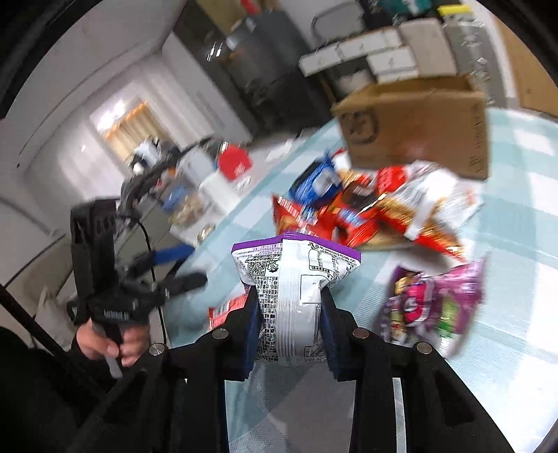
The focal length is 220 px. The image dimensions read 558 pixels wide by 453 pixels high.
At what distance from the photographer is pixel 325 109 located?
7.089 feet

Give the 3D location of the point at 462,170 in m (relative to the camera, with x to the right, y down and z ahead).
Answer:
(0.235, -0.094, 0.207)

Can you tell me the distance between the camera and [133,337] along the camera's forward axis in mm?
163

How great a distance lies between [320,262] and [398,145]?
0.235 m

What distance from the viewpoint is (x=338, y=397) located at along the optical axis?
14.6 cm

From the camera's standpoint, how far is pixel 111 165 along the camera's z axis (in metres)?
2.554

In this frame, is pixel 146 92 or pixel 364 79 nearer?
pixel 364 79

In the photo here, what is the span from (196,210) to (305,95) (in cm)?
197.1

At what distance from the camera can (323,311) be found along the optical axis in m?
0.104

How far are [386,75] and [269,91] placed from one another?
4.901 feet

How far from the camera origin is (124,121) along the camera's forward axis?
10.005 ft

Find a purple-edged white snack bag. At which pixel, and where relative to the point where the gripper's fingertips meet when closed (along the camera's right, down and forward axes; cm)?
[293,289], offset (0.2, -0.9, -1.2)

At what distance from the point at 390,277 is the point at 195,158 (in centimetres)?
111.5

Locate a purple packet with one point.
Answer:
(432, 307)

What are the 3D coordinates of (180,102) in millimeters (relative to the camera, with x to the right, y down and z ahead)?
(-1945, -2483, 2906)

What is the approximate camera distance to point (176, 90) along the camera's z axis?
2762 mm

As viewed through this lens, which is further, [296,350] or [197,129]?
[197,129]

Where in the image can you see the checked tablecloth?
[515, 348]

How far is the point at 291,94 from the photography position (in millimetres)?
2134

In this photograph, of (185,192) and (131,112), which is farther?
(131,112)
